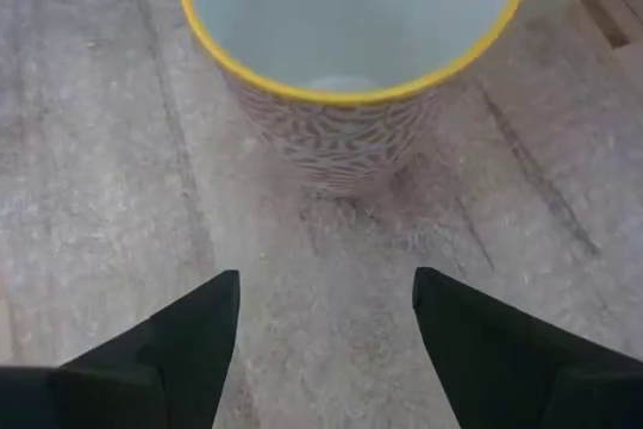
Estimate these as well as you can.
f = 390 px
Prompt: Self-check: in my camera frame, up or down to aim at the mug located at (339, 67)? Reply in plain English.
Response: For pointing at the mug located at (339, 67), the required shift in the wrist image is up.

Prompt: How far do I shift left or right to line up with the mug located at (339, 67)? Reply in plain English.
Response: Relative to the jaws, the side-to-side position of the mug located at (339, 67) is 15 millimeters to the right.

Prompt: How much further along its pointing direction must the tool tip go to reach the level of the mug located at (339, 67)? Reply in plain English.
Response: The mug located at (339, 67) lies ahead of the gripper tips, along the gripper axis, by 121 millimeters.

